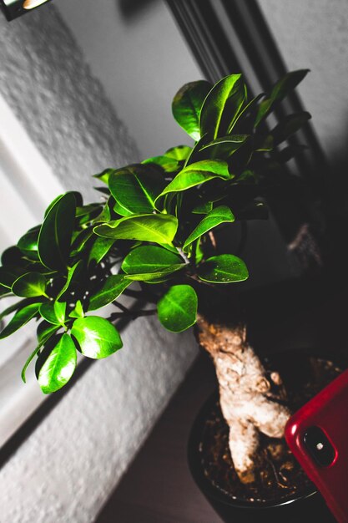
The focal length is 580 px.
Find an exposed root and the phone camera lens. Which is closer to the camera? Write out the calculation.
Exposed root: pixel (243, 393), depth ≈ 45.2 cm
Phone camera lens: pixel (319, 446), depth ≈ 36.4 cm
Comparison: 36.4 < 45.2
Closer: phone camera lens
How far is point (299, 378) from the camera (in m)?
0.52
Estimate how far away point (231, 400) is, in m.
0.46
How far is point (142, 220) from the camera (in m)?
0.34
